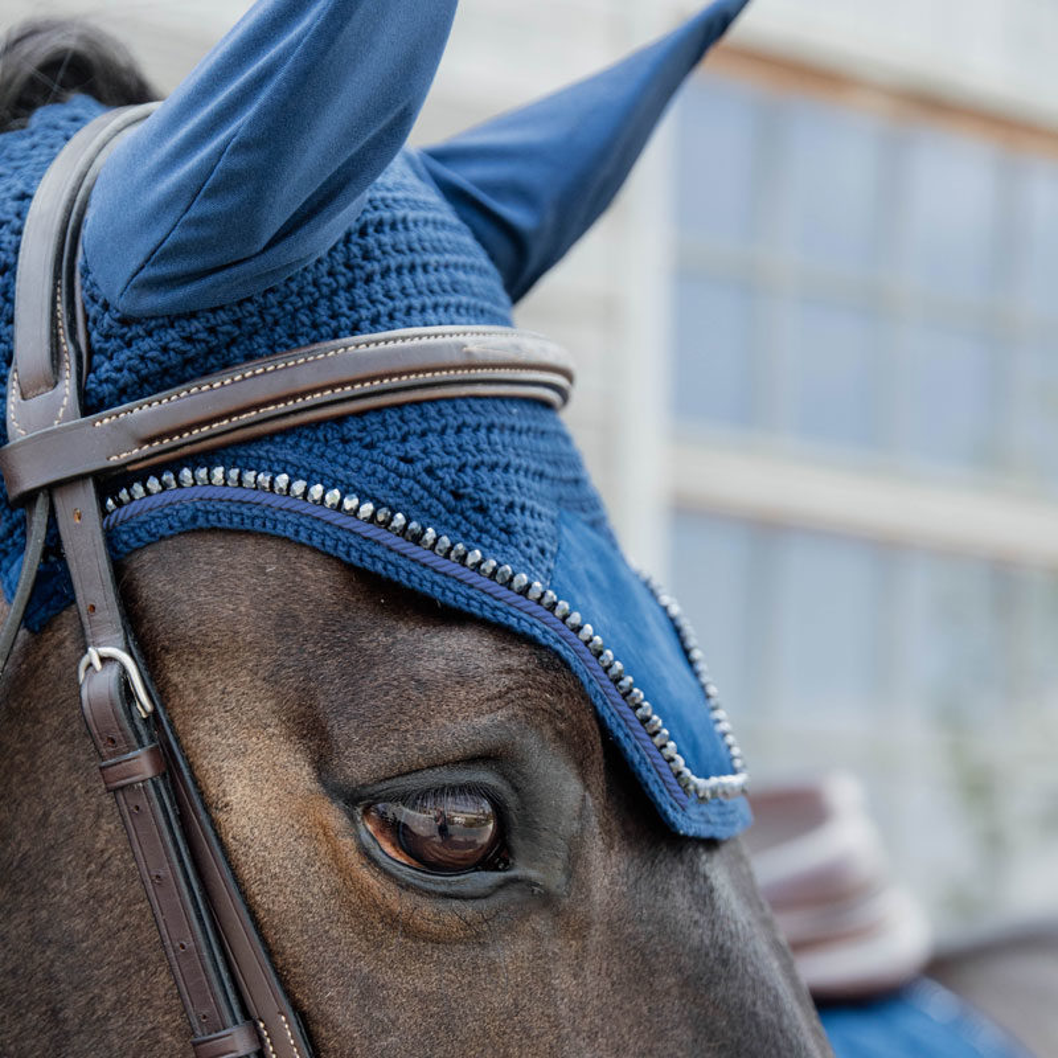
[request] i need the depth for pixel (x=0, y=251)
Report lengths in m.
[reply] Approximately 0.637 metres.
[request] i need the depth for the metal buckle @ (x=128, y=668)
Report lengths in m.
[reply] Approximately 0.603 metres.
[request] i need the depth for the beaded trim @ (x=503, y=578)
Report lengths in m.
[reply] Approximately 0.616 metres.
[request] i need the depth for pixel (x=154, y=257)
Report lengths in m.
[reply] Approximately 0.600 metres.
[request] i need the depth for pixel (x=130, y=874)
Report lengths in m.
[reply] Approximately 0.601 metres.
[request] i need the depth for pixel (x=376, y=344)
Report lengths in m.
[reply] Approximately 0.633 metres.
